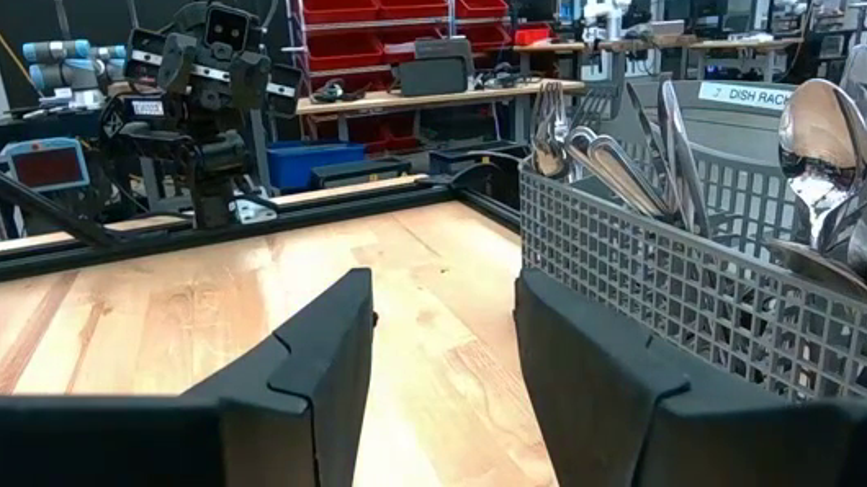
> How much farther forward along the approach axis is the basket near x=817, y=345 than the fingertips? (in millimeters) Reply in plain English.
The gripper's remaining advance to be level with the basket near x=817, y=345 is 106 millimeters.
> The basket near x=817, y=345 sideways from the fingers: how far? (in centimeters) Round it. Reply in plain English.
To line the gripper up with the basket near x=817, y=345, it needs to move 18 centimeters right.
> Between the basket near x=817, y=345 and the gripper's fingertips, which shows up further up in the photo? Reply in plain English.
The gripper's fingertips are further up in the photo.
